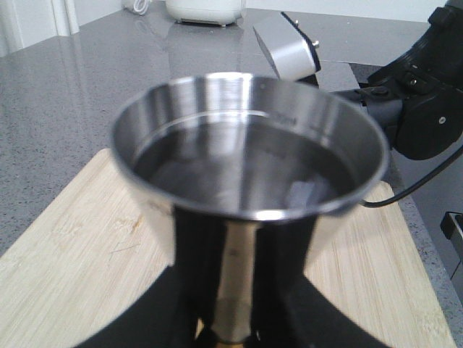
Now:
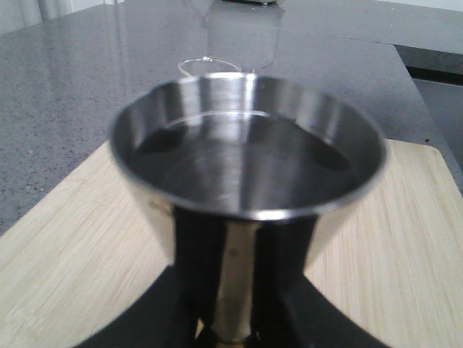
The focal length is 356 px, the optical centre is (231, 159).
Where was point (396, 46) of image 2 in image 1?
[351, 65]
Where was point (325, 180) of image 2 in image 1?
moved
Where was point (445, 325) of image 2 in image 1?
out of view
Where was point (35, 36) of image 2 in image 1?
out of view
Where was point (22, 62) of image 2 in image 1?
out of view
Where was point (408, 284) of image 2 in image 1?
out of view
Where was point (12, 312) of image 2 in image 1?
out of view
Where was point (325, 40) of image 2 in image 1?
hidden
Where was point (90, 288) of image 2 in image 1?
out of view
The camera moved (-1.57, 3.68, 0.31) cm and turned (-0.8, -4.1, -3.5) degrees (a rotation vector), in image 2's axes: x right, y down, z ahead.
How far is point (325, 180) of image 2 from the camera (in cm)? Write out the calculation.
In image 1: it moved, so can't triangulate
Depth ≈ 8.4 cm
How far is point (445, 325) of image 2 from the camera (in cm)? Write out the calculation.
In image 1: out of view, so can't triangulate
Depth ≈ 17.8 cm
